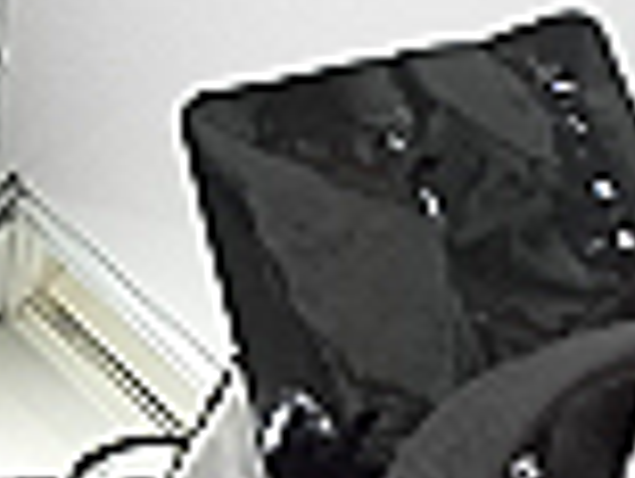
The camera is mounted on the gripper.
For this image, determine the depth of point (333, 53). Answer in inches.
It's roughly 29.3 inches from the lens.
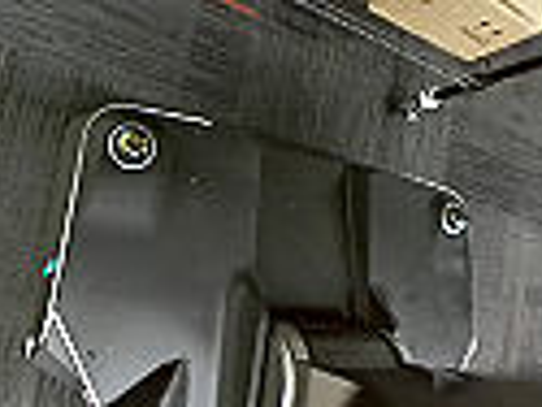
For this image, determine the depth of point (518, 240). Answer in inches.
It's roughly 48.6 inches from the lens.
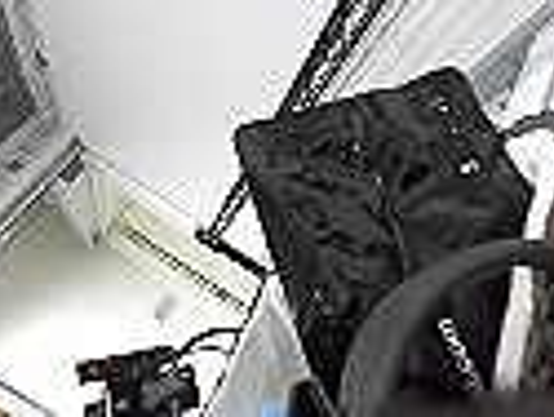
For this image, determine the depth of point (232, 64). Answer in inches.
It's roughly 33.4 inches from the lens.
